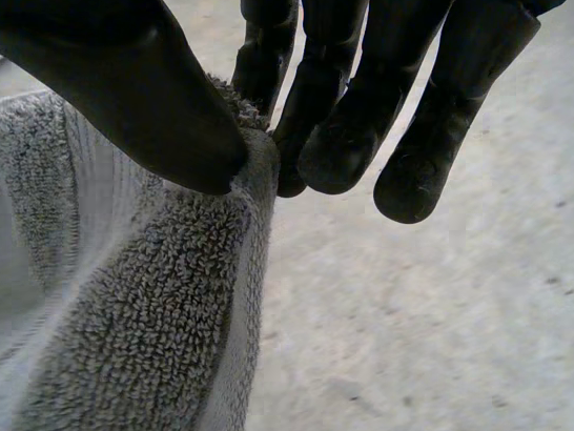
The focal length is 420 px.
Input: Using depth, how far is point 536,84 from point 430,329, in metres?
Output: 0.49 metres.
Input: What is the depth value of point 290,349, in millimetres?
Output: 520 millimetres.
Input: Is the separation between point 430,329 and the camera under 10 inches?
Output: Nope.
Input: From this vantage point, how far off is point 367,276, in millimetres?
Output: 563 millimetres.
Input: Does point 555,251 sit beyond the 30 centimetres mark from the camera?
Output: Yep.
